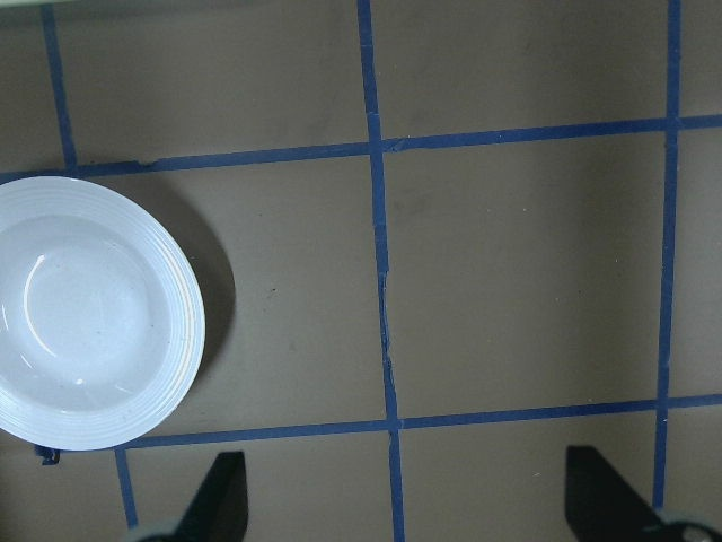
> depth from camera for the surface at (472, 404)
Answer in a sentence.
The surface at (472, 404) sits about 46.3 centimetres away.
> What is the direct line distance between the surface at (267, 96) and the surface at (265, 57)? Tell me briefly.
~2.9 centimetres
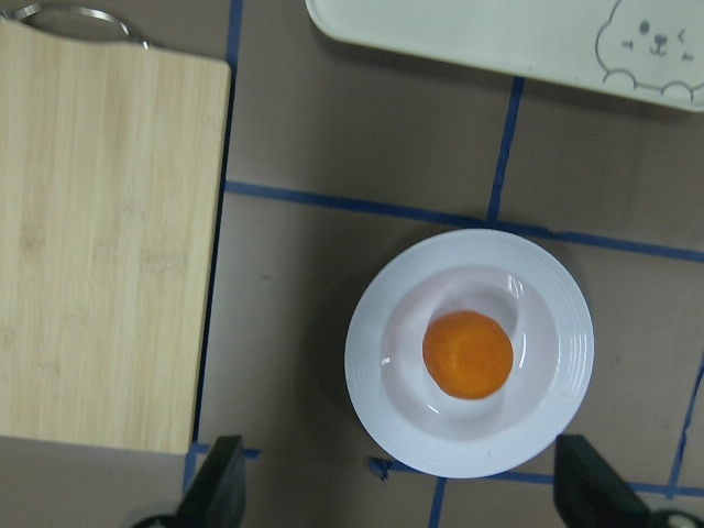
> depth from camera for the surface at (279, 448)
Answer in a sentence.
The surface at (279, 448) sits about 48.4 centimetres away.
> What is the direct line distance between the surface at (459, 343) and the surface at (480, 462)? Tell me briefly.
~13.7 centimetres
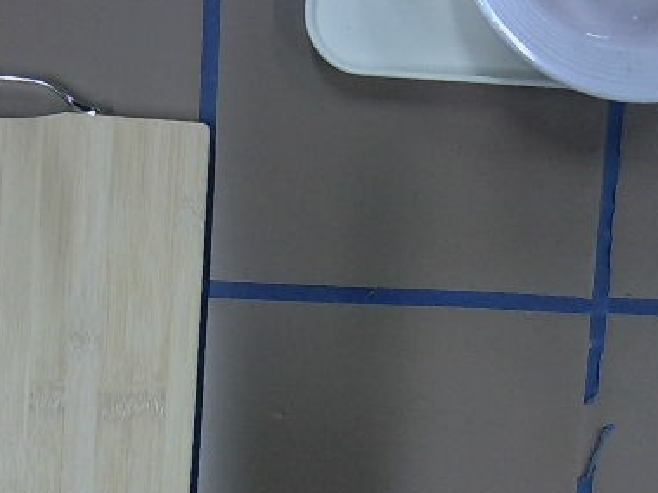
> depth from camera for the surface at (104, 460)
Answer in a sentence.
The surface at (104, 460) sits about 45.0 centimetres away.
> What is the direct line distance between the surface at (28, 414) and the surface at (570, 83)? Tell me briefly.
~35.5 centimetres
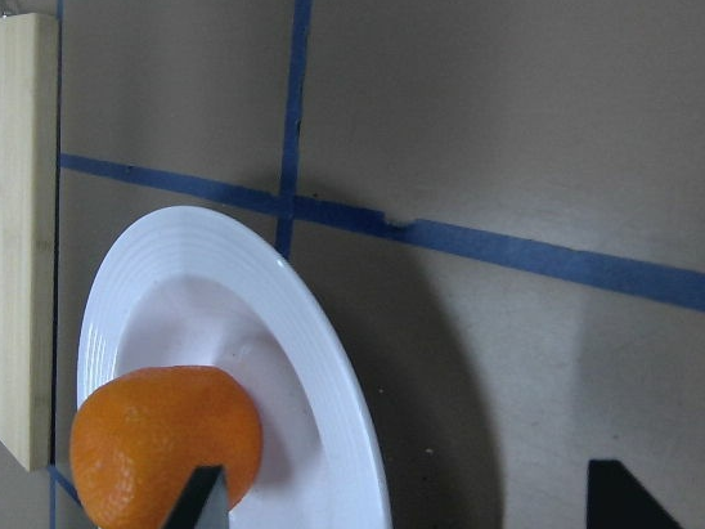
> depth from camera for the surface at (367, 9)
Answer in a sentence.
The surface at (367, 9) sits about 22.0 centimetres away.
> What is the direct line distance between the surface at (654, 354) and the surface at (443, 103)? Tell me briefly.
~10.2 centimetres
